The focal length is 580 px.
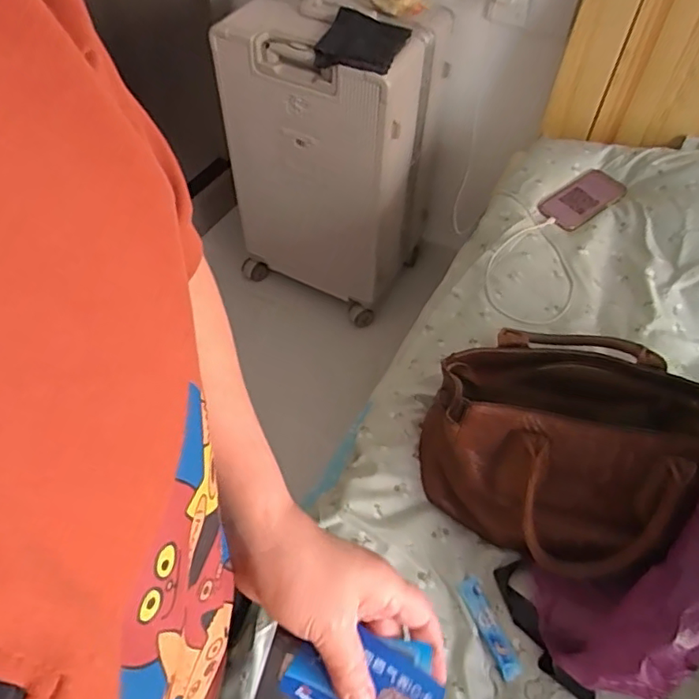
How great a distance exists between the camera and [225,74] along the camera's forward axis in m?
1.199

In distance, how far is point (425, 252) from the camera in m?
1.773

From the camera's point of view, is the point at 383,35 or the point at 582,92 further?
the point at 582,92

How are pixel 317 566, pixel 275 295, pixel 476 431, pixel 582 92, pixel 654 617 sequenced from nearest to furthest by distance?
pixel 317 566 → pixel 654 617 → pixel 476 431 → pixel 582 92 → pixel 275 295

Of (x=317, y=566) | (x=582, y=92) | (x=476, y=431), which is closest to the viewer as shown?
(x=317, y=566)

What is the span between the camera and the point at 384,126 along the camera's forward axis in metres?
1.136

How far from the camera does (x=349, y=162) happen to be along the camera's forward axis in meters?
1.222

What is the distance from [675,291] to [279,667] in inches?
35.28

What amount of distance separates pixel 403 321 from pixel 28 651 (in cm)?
159.7

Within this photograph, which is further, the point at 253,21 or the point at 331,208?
the point at 331,208

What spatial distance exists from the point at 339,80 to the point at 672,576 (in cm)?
96.9

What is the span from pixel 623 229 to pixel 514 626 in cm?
73.8

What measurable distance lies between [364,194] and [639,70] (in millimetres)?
639

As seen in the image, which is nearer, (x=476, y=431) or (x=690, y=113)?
(x=476, y=431)

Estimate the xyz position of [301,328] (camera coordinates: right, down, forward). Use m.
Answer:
(-0.134, -0.059, 1.612)

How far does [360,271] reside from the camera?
4.768ft

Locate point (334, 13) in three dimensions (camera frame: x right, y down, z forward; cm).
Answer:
(-2.9, -67.5, 115.7)

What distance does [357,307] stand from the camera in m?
1.578

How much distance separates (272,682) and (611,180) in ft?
3.704

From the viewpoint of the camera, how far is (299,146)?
4.119 ft

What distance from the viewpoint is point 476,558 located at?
68.4 centimetres

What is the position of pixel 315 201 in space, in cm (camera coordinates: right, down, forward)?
(-8.0, -34.5, 134.4)

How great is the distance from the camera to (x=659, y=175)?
112.5 centimetres
